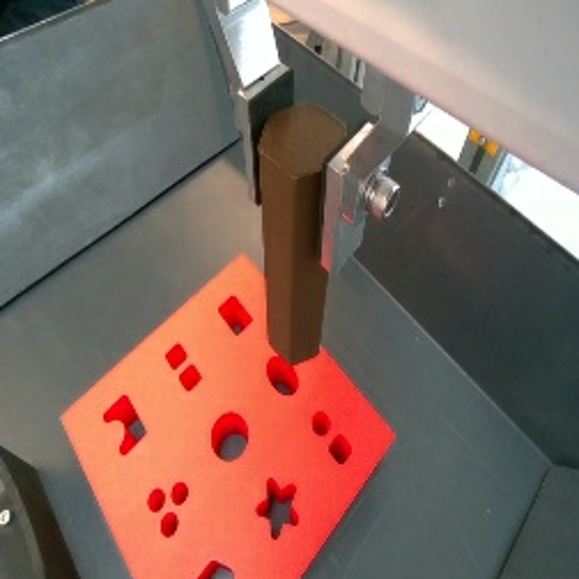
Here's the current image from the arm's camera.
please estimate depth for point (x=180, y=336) approximately 38cm
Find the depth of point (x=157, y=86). approximately 51cm
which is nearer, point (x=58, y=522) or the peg the peg
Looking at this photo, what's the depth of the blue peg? no blue peg in view
